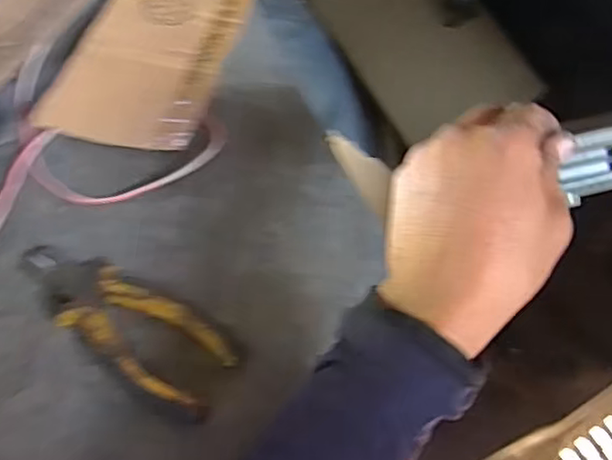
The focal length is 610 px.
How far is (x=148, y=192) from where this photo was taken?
459mm

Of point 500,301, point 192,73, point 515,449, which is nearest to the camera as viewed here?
point 500,301

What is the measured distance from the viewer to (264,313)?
1.346 feet

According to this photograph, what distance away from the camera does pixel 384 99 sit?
0.82 metres

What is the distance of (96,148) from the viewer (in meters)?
0.48

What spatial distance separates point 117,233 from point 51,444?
141 millimetres

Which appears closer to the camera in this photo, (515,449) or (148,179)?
(148,179)

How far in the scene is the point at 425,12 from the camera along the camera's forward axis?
2.564 ft

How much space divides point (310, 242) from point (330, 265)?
0.02 metres

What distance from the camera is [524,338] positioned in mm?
785

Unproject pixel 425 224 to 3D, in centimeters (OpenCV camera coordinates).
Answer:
(5.6, -0.3, 27.7)

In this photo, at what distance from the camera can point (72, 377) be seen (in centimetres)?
38.1

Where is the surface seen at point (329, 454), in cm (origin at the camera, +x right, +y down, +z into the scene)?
(1.2, 9.5, 27.0)

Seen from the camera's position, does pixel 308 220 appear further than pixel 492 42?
No

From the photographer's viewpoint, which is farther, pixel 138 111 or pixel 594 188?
pixel 138 111

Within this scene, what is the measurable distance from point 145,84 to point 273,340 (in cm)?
24.6

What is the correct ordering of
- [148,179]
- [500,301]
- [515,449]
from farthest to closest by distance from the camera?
[515,449] → [148,179] → [500,301]

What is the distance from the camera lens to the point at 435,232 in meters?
0.27

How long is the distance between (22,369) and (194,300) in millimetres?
102

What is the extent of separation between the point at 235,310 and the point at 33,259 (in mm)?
137

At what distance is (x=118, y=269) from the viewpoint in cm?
41.8

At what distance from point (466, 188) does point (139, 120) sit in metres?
0.31

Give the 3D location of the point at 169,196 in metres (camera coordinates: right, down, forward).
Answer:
(-0.094, -0.026, 0.454)
